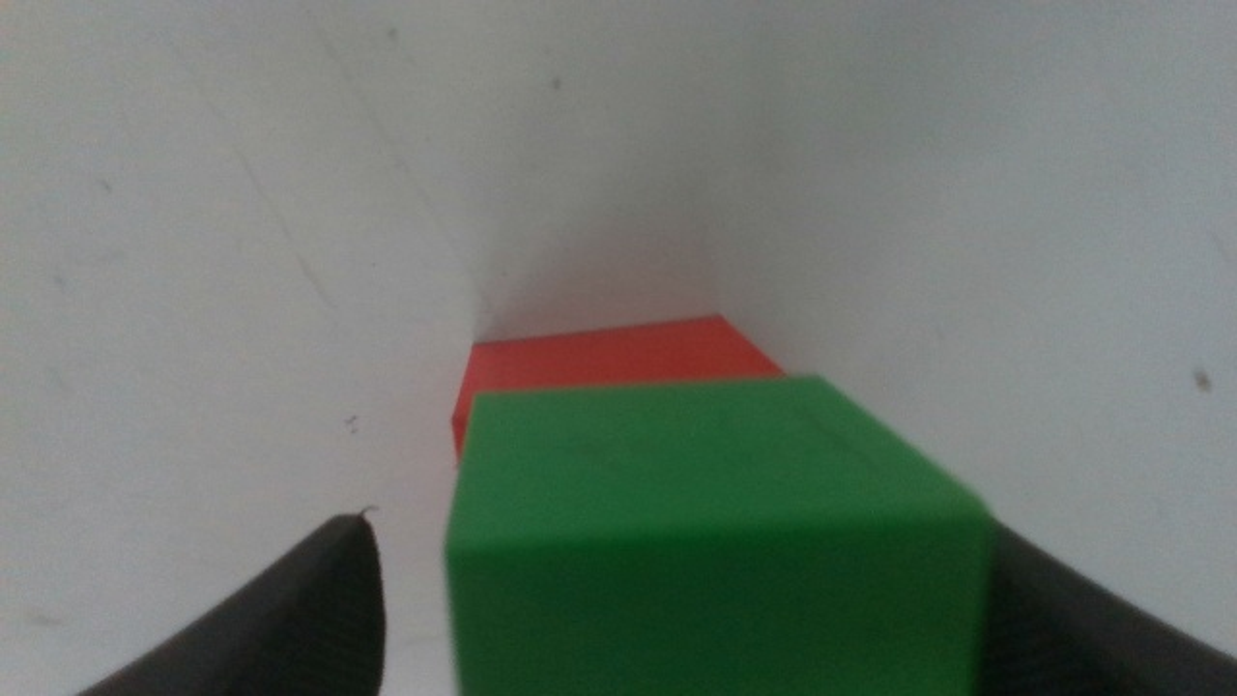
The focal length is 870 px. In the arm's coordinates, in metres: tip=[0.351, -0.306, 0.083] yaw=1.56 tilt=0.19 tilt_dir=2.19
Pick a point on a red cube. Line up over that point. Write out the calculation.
Red cube: at (609, 368)
Where the gripper would land: (589, 423)
Offset right in the image: about 0.003 m
Offset up in the image: about 0.016 m
Image right, in the arm's axes = (cos(yaw), sin(yaw)) = (cos(1.56), sin(1.56)) = (0.011, 1.000)
Image up, in the arm's axes = (-sin(yaw), cos(yaw)) = (-1.000, 0.011)
Move = offset right * image right + offset up * image up = 0.003 * (0.011, 1.000) + 0.016 * (-1.000, 0.011) = (-0.016, 0.003) m
Target = tip + move = (0.351, -0.306) + (-0.016, 0.003) = (0.335, -0.303) m
Length of the move = sqrt((-0.016)^2 + 0.003^2) = 0.016 m
Lined up before moving (within 0.02 m)? 0.016 < 0.02, so yes
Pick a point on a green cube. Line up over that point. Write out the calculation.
Green cube: at (716, 532)
Where the gripper would land: (589, 423)
Offset right in the image: about 0.002 m
Offset up in the image: about 0.021 m (measured parallel to the ground, though from here the point appears below the landing spot)
Image right, in the arm's axes = (cos(yaw), sin(yaw)) = (cos(1.56), sin(1.56)) = (0.011, 1.000)
Image up, in the arm's axes = (-sin(yaw), cos(yaw)) = (-1.000, 0.011)
Move = offset right * image right + offset up * image up = 0.002 * (0.011, 1.000) + 0.021 * (-1.000, 0.011) = (-0.021, 0.002) m
Target = tip + move = (0.351, -0.306) + (-0.021, 0.002) = (0.330, -0.304) m
Length of the move = sqrt((-0.021)^2 + 0.002^2) = 0.021 m
Lined up before moving (within 0.02 m)? 0.021 >= 0.02, so no
